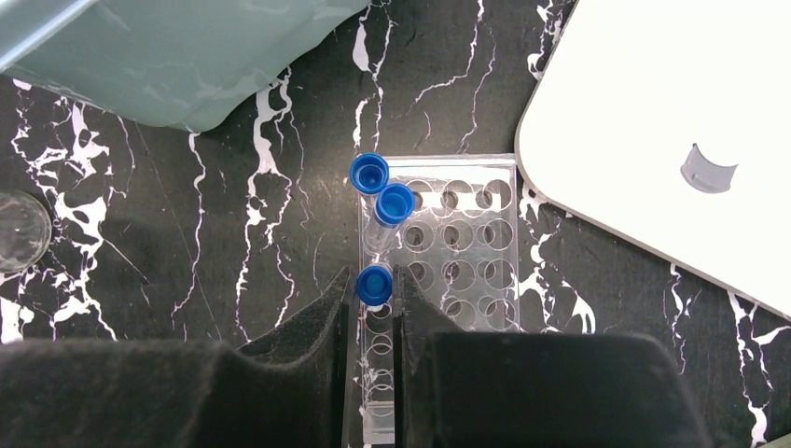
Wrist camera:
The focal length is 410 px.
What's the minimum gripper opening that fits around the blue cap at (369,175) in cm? ~1.3 cm.
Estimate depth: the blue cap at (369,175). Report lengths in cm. ~14.1 cm.
